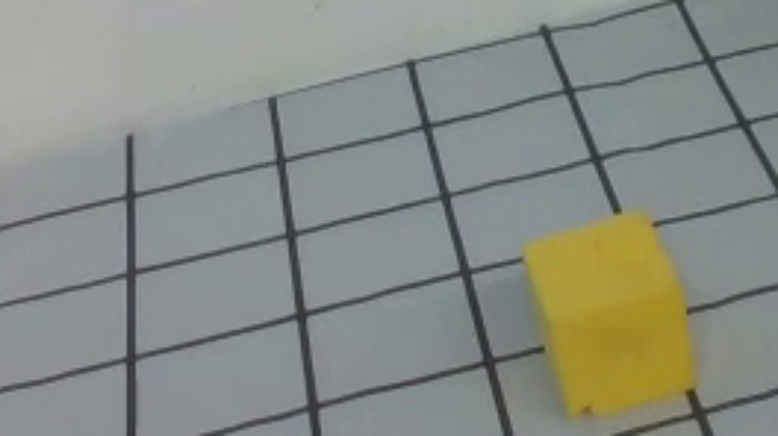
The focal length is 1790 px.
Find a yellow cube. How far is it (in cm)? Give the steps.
Position in the image: (605, 287)
Endpoints: (588, 226), (637, 405)
Size in the image = √((637 − 588)² + (405 − 226)²) = 186 px
Physical size ≈ 4.8 cm
Depth = focal length × physical size ÷ size in the image = 1790 × 4.8 ÷ 186 = 46.2 cm
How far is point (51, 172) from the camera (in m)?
0.609
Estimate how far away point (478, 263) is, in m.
0.532
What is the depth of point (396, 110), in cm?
61.2
